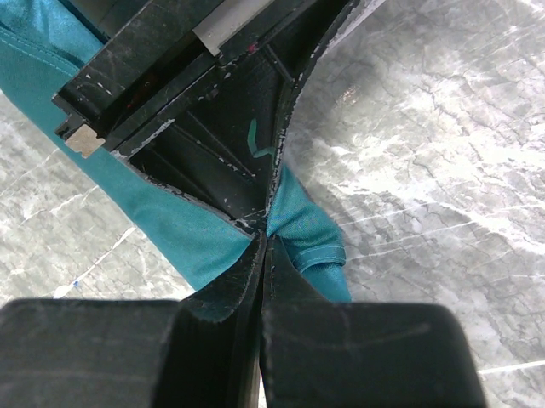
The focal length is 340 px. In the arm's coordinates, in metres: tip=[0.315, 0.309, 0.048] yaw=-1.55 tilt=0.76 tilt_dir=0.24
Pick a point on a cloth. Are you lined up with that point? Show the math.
Cloth: at (46, 44)
Where the gripper would land, going straight down: (282, 227)
Error right in the picture ≈ -0.124 m
Error up in the picture ≈ 0.098 m
Picture right, in the arm's axes = (cos(yaw), sin(yaw)) = (cos(-1.55), sin(-1.55)) = (0.021, -1.000)
Picture up, in the arm's axes = (-sin(yaw), cos(yaw)) = (1.000, 0.021)
Move = error right * picture right + error up * picture up = -0.124 * (0.021, -1.000) + 0.098 * (1.000, 0.021) = (0.095, 0.126) m
Target = tip + move = (0.315, 0.309) + (0.095, 0.126) = (0.410, 0.435) m
Distance to move = sqrt(0.095^2 + 0.126^2) = 0.158 m
Lined up (within 0.02 m)? 0.158 >= 0.02, so no
